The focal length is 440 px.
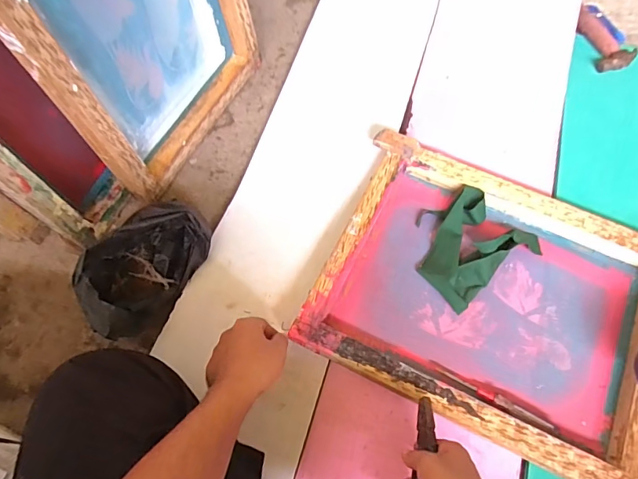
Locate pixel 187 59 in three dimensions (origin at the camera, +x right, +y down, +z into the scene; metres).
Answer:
(-0.212, -0.290, 0.705)

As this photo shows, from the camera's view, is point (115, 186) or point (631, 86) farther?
point (631, 86)

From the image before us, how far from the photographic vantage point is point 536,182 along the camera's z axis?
737mm

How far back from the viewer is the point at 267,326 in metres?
0.567

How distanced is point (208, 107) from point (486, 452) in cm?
67.8

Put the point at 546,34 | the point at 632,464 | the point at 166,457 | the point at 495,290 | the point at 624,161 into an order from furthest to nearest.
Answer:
the point at 546,34 → the point at 624,161 → the point at 495,290 → the point at 632,464 → the point at 166,457

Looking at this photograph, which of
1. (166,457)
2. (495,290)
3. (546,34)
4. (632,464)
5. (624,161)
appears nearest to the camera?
(166,457)

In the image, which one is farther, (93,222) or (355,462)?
(93,222)

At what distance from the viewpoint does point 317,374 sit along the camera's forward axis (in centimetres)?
60.4

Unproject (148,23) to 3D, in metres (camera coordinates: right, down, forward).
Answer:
(-0.238, -0.303, 0.612)

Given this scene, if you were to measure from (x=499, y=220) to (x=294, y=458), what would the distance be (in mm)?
468

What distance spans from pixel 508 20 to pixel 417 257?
21.14 inches

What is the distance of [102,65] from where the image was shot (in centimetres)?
56.9

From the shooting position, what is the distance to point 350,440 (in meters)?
0.574

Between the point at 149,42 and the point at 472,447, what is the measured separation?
71.1 centimetres

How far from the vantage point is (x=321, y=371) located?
606 millimetres

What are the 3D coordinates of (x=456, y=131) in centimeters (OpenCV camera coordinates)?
(24.2, -19.0, 77.2)

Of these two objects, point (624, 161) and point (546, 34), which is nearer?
point (624, 161)

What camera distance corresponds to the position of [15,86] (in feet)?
1.911

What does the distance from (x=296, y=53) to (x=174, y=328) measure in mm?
566

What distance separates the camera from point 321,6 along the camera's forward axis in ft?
2.918

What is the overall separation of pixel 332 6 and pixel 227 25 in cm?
25.1

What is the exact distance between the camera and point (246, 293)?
2.136ft
